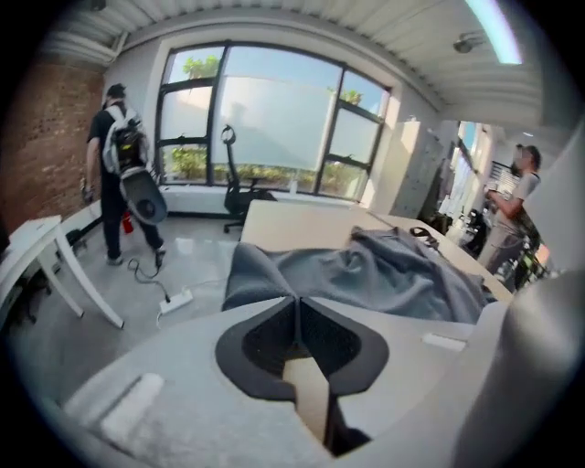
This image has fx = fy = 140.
Between the surface at (309, 253) and the surface at (314, 154), the nearer to the camera turns out to be the surface at (309, 253).
The Euclidean distance from the surface at (170, 209) to the surface at (276, 157) measures 1.72 meters.
The surface at (390, 176) has a depth from the camera of 1.71 meters.
The depth of the surface at (276, 157) is 1.87 meters.
In camera coordinates, the surface at (264, 305) has a depth of 0.09 meters.
The picture puts the surface at (170, 209) at a depth of 1.57 meters.
